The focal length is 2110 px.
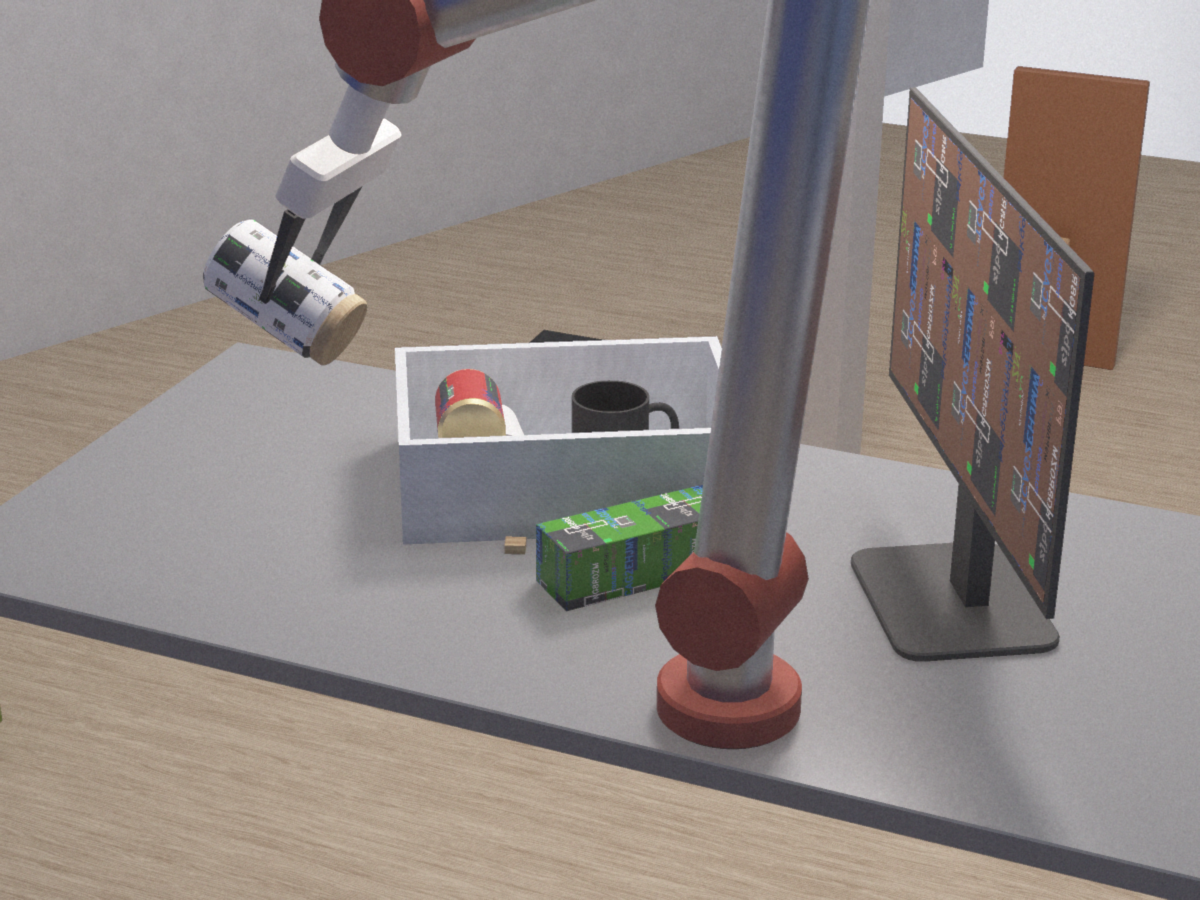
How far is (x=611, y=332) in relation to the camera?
5.23 metres

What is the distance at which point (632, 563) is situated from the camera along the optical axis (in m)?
2.18

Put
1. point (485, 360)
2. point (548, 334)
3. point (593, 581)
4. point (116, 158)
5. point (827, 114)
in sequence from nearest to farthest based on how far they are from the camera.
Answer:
point (827, 114) → point (593, 581) → point (485, 360) → point (548, 334) → point (116, 158)

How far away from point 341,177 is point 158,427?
2.386ft

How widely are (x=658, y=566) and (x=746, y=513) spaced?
352 mm

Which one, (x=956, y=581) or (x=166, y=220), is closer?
(x=956, y=581)

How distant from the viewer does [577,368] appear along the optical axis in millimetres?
2490

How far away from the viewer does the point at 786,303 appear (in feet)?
5.77

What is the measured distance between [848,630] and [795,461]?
33.6 centimetres

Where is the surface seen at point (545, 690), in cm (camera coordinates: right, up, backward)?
(-5.2, -23.1, -202.9)

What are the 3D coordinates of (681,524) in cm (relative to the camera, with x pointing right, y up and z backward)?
(8.4, -7.7, -218.8)

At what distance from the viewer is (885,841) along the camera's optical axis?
337.2 centimetres

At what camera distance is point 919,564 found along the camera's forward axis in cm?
223.5

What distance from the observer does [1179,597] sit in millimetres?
2196

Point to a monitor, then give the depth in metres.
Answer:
(981, 402), 2.031 metres

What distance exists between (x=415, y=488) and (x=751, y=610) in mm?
522

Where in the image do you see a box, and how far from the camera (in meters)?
(616, 548), 2.160 meters

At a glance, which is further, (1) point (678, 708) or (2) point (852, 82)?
(1) point (678, 708)

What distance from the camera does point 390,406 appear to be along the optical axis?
2606mm
